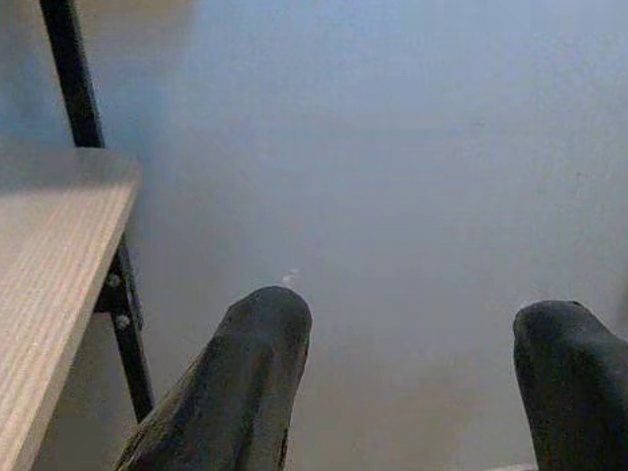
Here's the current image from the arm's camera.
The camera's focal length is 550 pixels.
Operator: Judging by depth only, is the point at (458, 165) nearer to the viewer than the point at (269, 57)?
A) No
B) Yes
Robot: A
Operator: Pick the nearer of the point at (346, 149) and the point at (254, 7).
A) the point at (346, 149)
B) the point at (254, 7)
Robot: B
Operator: What's the distance to the point at (597, 240) from the camera position?
A) 2576 millimetres
B) 5203 millimetres
C) 1275 millimetres
D) 631 millimetres
Robot: D
